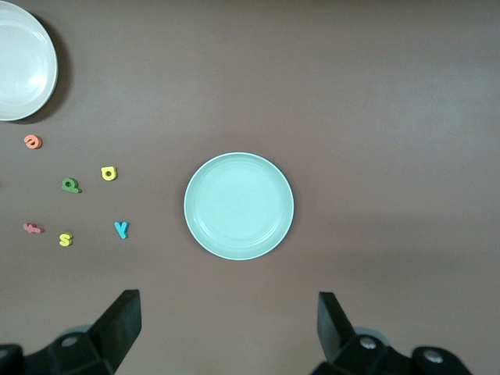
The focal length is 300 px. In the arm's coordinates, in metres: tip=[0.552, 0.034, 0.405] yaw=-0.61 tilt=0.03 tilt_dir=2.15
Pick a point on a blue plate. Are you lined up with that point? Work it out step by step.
Blue plate: pixel (238, 199)
Spot straight below the gripper: (250, 198)
Offset right in the image ≈ -0.023 m
Offset up in the image ≈ -0.002 m
Image right, in the arm's axes = (cos(yaw), sin(yaw)) = (cos(-0.61), sin(-0.61)) = (0.820, -0.573)
Image up, in the arm's axes = (-sin(yaw), cos(yaw)) = (0.573, 0.820)
Move = offset right × image right + offset up × image up = -0.023 × (0.820, -0.573) + (-0.002) × (0.573, 0.820) = (-0.020, 0.012) m
Goal = tip + move = (0.552, 0.034) + (-0.020, 0.012) = (0.532, 0.046) m
Length of the move = √((-0.020)² + 0.012²) = 0.023 m
Lined up (within 0.02 m)? 0.023 ≥ 0.02, so no
